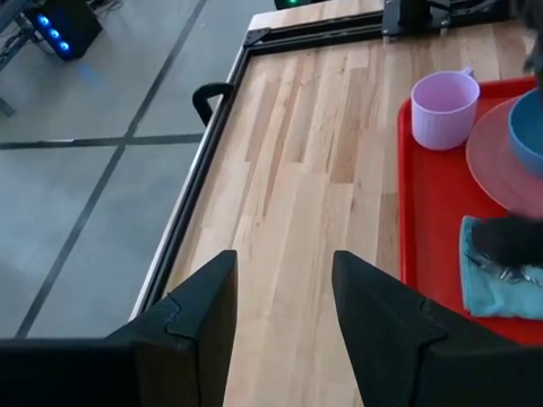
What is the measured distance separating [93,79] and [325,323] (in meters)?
3.102

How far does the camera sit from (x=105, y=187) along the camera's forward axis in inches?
83.51

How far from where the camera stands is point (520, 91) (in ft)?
1.949

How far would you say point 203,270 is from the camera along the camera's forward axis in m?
0.090

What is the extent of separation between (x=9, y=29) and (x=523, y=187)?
165.02 inches

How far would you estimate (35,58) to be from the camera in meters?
3.485

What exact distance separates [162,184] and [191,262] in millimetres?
1484

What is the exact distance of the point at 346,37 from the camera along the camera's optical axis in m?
0.809

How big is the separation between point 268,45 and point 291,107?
0.225 metres

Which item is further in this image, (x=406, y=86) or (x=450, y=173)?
(x=406, y=86)

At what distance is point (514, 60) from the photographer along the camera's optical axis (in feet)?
2.122

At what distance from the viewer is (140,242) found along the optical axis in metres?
1.805

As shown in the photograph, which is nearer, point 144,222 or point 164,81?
point 144,222

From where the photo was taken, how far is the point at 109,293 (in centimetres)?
168.8

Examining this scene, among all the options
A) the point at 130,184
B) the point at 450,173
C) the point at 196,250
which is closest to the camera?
the point at 450,173

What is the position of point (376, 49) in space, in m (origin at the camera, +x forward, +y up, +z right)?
(0.773, 0.323, 0.217)

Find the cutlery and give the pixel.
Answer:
[522,276]

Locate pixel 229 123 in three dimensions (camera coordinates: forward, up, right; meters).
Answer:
(0.775, 0.169, -0.091)
